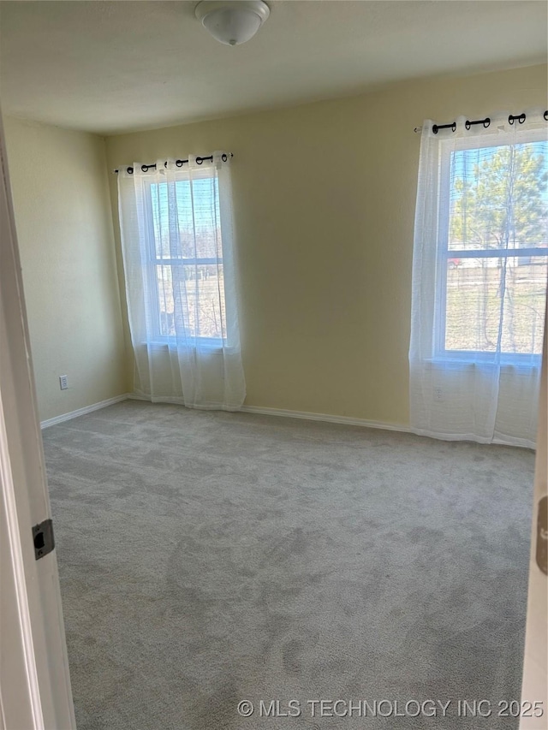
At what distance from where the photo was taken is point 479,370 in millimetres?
3529

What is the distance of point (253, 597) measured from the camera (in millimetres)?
2061

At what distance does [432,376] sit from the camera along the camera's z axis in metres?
3.70

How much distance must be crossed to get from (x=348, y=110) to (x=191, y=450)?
2.73 metres

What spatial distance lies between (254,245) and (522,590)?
3122 mm

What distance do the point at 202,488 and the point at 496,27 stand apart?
2.95 meters

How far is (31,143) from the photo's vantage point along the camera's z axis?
159 inches

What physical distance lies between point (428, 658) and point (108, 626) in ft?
3.83

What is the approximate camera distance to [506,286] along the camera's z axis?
335 centimetres

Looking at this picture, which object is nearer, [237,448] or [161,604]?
[161,604]

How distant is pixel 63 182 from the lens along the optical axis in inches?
171

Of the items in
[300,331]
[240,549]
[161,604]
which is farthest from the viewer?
[300,331]

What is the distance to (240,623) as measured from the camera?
6.29ft

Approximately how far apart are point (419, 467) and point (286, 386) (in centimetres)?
145

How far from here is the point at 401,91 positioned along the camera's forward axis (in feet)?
11.6

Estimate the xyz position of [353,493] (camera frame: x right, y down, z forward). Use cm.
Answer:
(46, 74, 294)

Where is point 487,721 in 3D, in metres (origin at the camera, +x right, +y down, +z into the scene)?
(0.63, 1.05, 1.49)

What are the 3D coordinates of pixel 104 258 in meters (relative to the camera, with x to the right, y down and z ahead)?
(-1.61, -1.01, 4.82)

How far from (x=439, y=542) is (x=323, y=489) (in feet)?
2.56

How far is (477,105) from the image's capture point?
3330 mm

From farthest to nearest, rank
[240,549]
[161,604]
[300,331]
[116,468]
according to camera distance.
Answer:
[300,331] > [116,468] > [240,549] > [161,604]

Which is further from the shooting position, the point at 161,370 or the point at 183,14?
the point at 161,370

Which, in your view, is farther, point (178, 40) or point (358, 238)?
point (358, 238)
